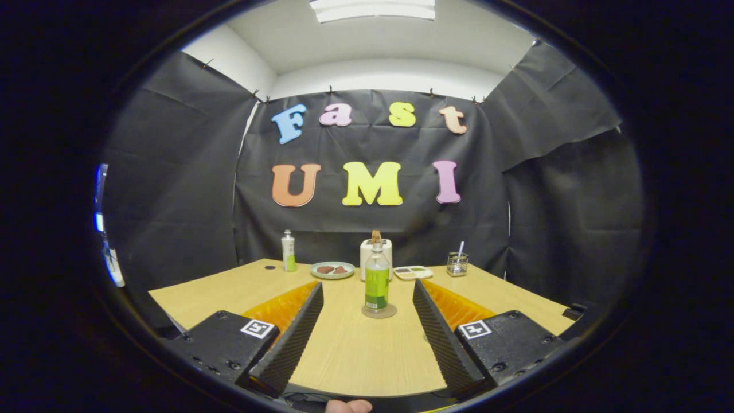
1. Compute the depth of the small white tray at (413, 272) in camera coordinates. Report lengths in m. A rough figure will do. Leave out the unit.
0.72
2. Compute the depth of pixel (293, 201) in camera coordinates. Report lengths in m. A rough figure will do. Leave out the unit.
1.00
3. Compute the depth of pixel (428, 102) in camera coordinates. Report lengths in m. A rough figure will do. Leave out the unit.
1.08
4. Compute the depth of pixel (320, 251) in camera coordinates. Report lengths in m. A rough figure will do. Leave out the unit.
0.97
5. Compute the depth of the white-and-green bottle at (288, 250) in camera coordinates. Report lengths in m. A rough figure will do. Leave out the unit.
0.73
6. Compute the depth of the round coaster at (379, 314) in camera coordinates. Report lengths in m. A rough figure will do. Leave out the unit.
0.40
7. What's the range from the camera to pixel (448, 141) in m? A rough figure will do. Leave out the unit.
1.05
